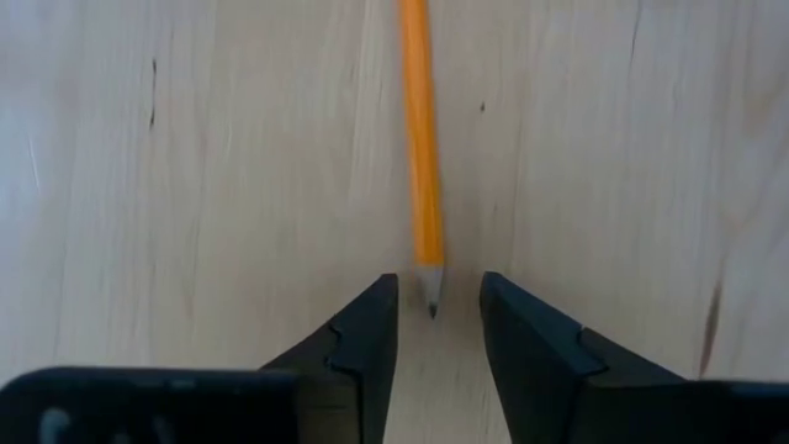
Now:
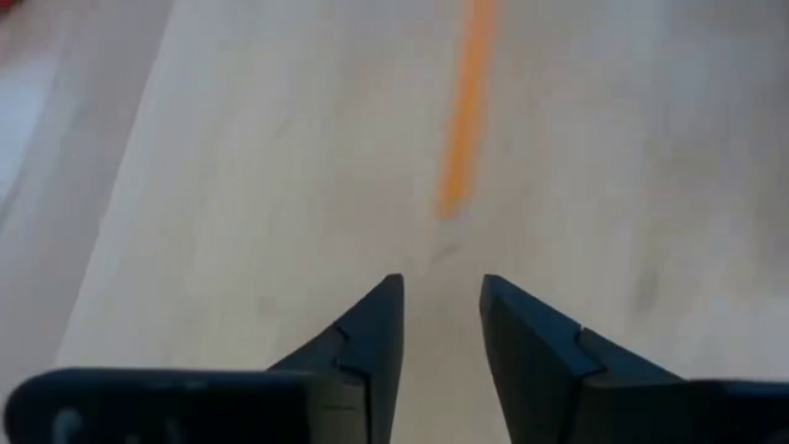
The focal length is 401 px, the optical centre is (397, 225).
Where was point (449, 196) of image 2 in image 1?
[418, 137]
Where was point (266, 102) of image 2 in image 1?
[122, 18]
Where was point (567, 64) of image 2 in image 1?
out of view
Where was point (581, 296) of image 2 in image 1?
[649, 285]
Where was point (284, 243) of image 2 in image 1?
[178, 238]
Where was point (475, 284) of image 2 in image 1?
[469, 277]
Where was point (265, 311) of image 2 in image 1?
[167, 339]
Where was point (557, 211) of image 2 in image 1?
[606, 142]
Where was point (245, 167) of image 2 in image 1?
[109, 127]
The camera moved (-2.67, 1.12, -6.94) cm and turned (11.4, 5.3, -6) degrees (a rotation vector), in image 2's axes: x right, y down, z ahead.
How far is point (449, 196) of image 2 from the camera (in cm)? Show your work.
Same point in image 1: (418, 137)
Lens distortion: small
Corrected for the turn = (418, 137) rotated by (-11.4, -5.3, 6) degrees = (386, 219)
Disparity in x = 386 - 449 = -63 px
Pixels from centre = 386 - 397 = -11 px
Depth = (focal length · move right - pixels from centre · move ahead) / disparity = (401 · (-2.67) - (-11) · (-6.94)) / (-63) = (-1070.67 - 76.34) / (-63) = -1147.01 / (-63) = 18.2 cm
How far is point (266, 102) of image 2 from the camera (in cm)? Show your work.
Same point in image 1: (122, 18)
Lens distortion: small
Corrected for the turn = (122, 18) rotated by (-11.4, -5.3, 6) degrees = (110, 73)
Disparity in x = 110 - 266 = -156 px
Pixels from centre = 110 - 397 = -287 px
Depth = (focal length · move right - pixels from centre · move ahead) / disparity = (401 · (-2.67) - (-287) · (-6.94)) / (-156) = (-1070.67 - 1991.78) / (-156) = -3062.45 / (-156) = 19.6 cm
